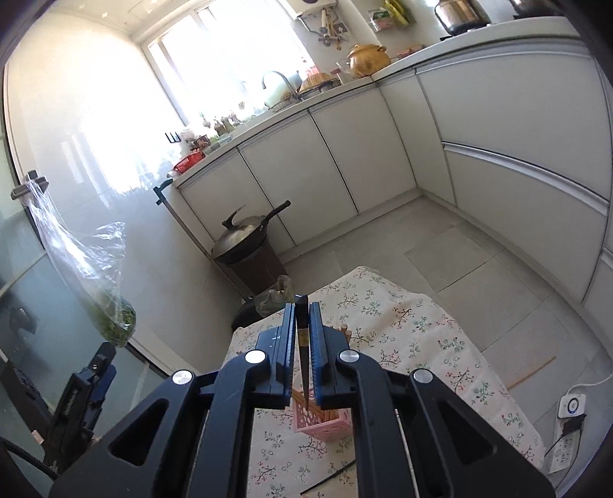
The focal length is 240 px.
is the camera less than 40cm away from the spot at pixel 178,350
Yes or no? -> no
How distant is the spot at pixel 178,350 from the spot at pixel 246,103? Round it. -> 162cm
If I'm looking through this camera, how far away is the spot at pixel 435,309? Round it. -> 43cm
